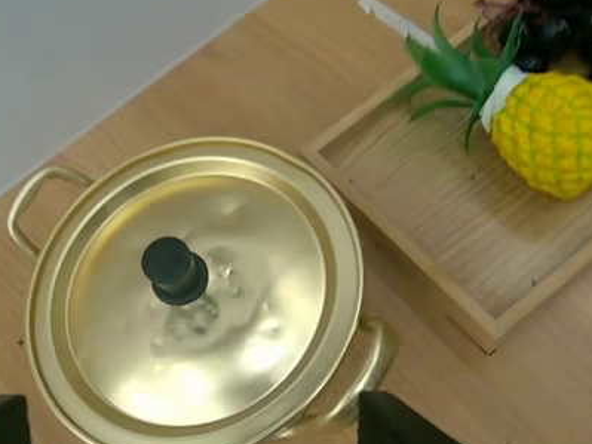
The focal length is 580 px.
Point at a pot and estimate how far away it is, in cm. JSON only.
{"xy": [192, 297], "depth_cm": 26.8}
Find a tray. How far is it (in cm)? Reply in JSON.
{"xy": [436, 201], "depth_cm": 34.1}
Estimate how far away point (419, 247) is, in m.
0.33
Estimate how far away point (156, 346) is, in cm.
26.7
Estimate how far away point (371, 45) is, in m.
0.41
